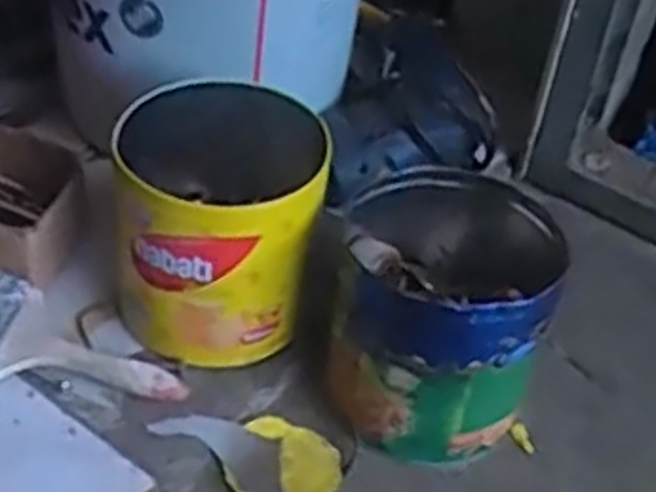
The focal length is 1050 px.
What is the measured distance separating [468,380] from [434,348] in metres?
0.038

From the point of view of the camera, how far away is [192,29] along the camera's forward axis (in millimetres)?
828

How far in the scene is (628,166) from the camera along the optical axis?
1005 mm

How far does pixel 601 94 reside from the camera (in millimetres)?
971

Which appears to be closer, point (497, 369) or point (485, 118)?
point (497, 369)

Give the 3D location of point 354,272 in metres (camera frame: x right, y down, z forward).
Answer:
(0.018, 0.018, 0.709)

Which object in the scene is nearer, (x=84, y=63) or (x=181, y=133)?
(x=181, y=133)

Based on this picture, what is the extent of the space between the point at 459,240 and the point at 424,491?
201 millimetres

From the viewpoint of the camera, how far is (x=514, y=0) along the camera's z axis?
1.116 m

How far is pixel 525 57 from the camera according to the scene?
1.153 m

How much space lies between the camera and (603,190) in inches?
38.57

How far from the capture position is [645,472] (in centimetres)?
76.6

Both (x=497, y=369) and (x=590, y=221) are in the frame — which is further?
(x=590, y=221)

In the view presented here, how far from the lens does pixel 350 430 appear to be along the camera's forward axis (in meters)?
0.770

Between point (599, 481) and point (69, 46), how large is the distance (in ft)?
1.822

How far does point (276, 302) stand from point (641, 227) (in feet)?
1.298

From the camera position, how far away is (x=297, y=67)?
0.900m

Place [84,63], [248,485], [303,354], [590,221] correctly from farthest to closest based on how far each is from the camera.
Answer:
1. [590,221]
2. [84,63]
3. [303,354]
4. [248,485]

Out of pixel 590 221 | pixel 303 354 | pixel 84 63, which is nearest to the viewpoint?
pixel 303 354

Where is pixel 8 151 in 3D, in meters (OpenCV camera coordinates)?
(-0.256, -0.076, 0.837)

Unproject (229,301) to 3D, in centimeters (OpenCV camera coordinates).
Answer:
(-6.8, 3.8, 72.7)

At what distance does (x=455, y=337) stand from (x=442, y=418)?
0.233 ft
